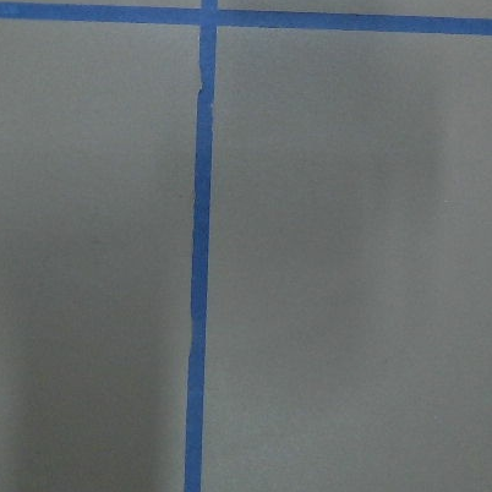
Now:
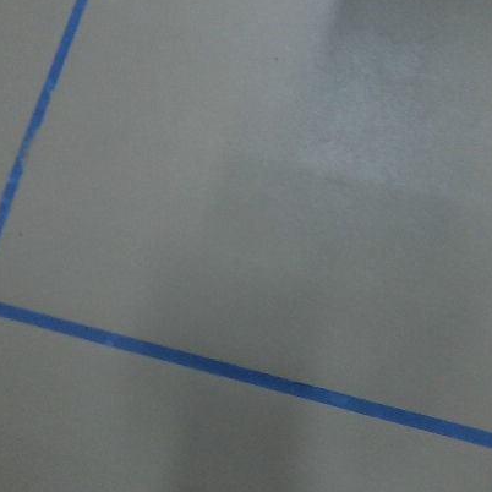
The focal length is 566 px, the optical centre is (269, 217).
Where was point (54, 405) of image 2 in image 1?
out of view
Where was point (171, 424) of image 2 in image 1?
out of view
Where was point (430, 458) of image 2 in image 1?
[72, 47]
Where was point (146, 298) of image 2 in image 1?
out of view
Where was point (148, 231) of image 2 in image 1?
out of view
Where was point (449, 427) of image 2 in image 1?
[89, 10]
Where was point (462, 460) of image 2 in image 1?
[107, 43]
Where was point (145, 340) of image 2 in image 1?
out of view
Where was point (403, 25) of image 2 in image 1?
out of view
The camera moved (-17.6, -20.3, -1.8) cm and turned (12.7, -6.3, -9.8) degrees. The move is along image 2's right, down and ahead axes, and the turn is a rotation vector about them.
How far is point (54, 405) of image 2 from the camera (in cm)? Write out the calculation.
In image 1: out of view, so can't triangulate
Depth by eye ≈ 40.9 cm
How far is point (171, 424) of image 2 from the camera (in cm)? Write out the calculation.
In image 1: out of view, so can't triangulate
Depth by eye ≈ 40.0 cm
